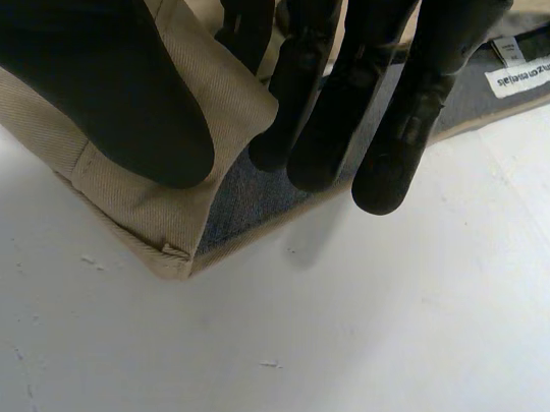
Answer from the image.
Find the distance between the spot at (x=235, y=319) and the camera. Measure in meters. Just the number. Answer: 0.132
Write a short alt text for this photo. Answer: Black robotic fingers over a folded piece of tan fabric on a white surface.
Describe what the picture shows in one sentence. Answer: A black robotic hand reaches over tan fabric with a dark grey underside and white labels, lying on a scuffed white surface.
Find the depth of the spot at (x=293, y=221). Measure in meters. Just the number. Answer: 0.153
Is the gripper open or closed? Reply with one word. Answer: Open
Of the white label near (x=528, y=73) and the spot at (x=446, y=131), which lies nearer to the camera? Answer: spot at (x=446, y=131)
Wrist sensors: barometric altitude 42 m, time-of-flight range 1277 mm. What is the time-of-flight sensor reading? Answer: The time-of-flight sensor reads 1277 mm.
